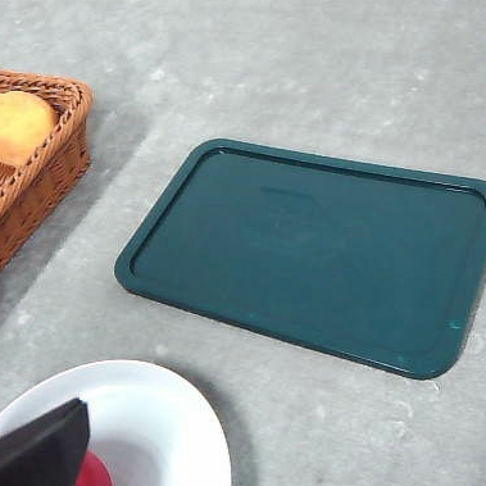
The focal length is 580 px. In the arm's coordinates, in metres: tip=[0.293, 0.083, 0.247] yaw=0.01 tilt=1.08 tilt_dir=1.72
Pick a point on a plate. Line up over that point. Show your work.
Plate: at (169, 446)
Spot straight below the gripper: below the image
Offset right in the image ≈ -0.133 m
Offset up in the image ≈ 0.089 m
Image right, in the arm's axes = (cos(yaw), sin(yaw)) = (cos(0.01), sin(0.01)) = (1.000, 0.010)
Image up, in the arm's axes = (-sin(yaw), cos(yaw)) = (-0.010, 1.000)
Move = offset right × image right + offset up × image up = -0.133 × (1.000, 0.010) + 0.089 × (-0.010, 1.000) = (-0.134, 0.088) m
New position = tip + move = (0.293, 0.083) + (-0.134, 0.088) = (0.159, 0.171) m
Distance to move = √((-0.134)² + 0.088²) = 0.160 m
Lined up before moving (within 0.02 m)? 0.160 ≥ 0.02, so no
